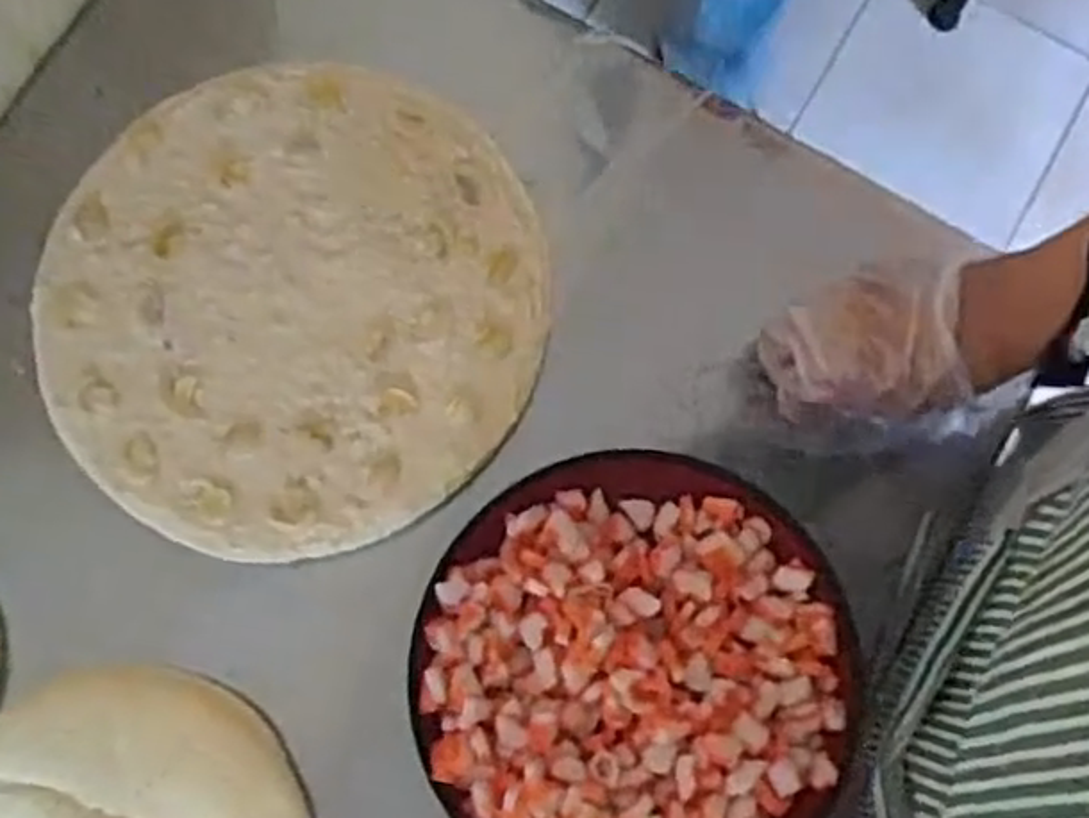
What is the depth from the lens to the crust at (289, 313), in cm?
62.4
